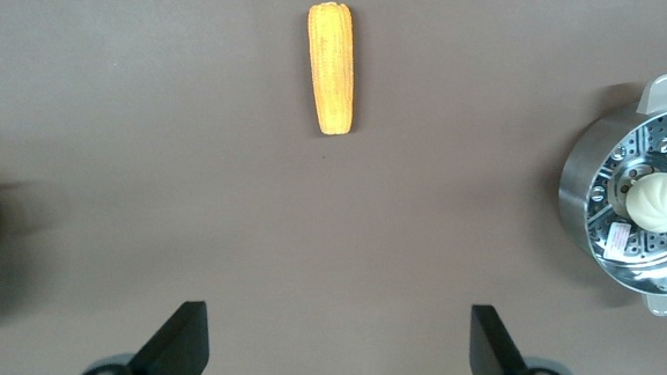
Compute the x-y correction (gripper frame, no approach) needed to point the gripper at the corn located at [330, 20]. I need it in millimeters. Left by 34 millimeters and up by 168 millimeters
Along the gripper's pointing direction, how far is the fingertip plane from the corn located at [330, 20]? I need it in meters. 0.364 meters
